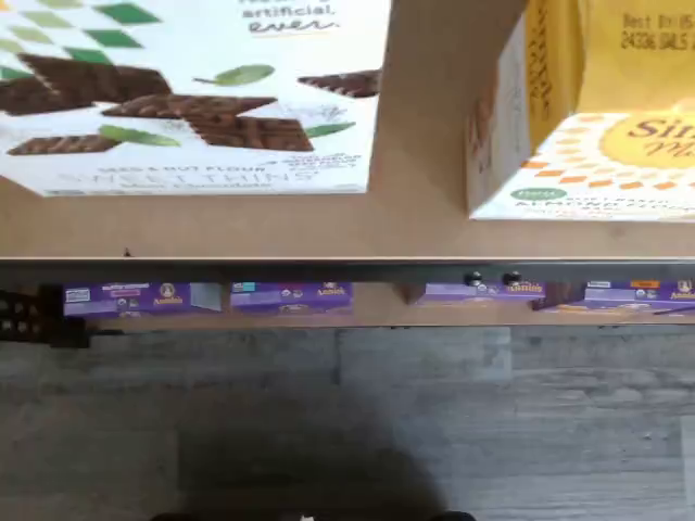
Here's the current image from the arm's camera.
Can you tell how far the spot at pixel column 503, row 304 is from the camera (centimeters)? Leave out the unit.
94.6
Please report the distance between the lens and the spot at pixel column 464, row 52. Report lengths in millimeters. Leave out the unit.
301
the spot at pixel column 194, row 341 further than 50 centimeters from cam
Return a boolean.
True
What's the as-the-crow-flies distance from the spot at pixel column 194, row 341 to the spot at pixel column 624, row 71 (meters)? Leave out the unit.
0.908
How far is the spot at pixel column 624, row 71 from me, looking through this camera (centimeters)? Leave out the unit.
15.9
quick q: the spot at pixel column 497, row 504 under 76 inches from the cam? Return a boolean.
True
